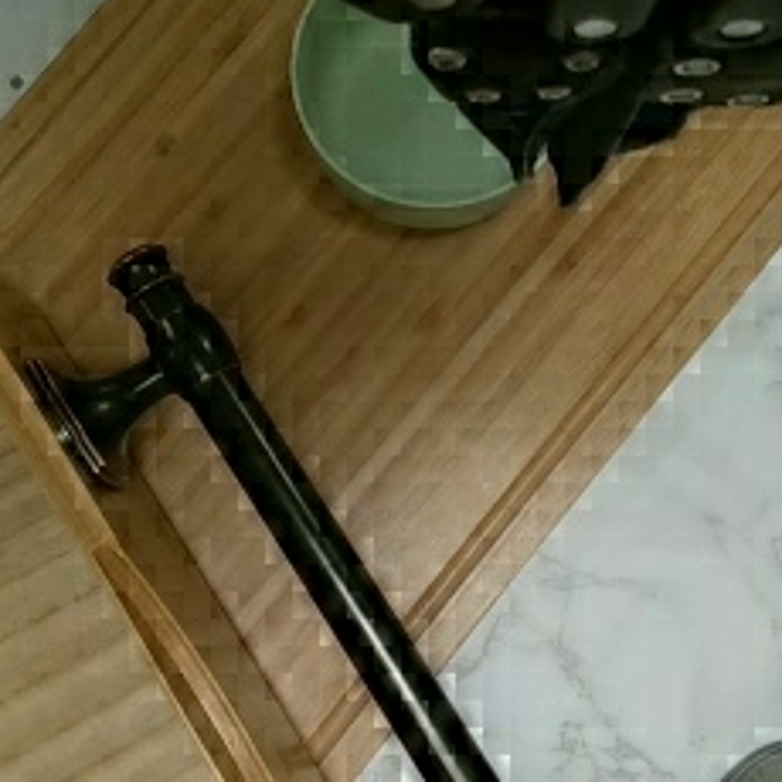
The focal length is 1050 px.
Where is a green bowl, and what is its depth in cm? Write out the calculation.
Pixel: (416, 164)
Endpoints: (303, 17), (461, 226)
Span in the image = √((461 − 303)² + (226 − 17)²) = 262 px
Actual span ≈ 10.2 cm
Depth = focal length × actual span ÷ span in the image = 1050 × 10.2 ÷ 262 = 40.9 cm
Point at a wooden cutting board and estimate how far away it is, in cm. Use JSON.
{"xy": [467, 355], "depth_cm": 44.3}
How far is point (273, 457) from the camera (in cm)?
37.9
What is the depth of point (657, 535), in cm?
45.0
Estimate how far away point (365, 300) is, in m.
0.45
